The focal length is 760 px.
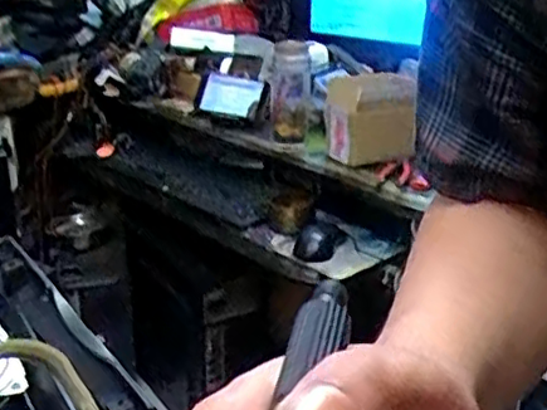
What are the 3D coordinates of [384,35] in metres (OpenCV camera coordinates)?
(0.223, -0.341, 1.539)

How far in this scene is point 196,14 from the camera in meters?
1.641

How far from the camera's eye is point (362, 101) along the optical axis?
3.871 feet

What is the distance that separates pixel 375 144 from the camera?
1191mm

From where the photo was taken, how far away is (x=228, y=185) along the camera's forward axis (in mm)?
1681

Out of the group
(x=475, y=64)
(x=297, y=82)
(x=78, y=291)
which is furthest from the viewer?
(x=78, y=291)

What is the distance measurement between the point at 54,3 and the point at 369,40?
0.834 m

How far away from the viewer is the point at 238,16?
63.59 inches

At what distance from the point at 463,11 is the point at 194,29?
51.56 inches

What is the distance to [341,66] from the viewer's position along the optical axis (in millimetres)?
1497

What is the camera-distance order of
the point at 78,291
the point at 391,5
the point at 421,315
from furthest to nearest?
the point at 78,291
the point at 391,5
the point at 421,315

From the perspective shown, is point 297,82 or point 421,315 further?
point 297,82

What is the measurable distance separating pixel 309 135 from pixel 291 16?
0.418 metres

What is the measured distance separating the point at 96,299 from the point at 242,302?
0.357 metres

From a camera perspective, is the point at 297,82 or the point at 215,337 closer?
the point at 297,82

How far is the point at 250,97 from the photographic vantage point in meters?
1.439

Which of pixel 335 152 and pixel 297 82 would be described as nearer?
pixel 335 152

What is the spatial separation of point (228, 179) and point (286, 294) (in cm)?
31.7

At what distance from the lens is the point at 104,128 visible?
1626mm

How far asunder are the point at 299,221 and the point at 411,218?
19.2cm

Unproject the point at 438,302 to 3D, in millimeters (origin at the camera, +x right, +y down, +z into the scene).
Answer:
(75, 44, 348)

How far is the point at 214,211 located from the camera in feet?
5.554

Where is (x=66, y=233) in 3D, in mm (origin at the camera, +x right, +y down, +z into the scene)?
(-473, 65, 1745)
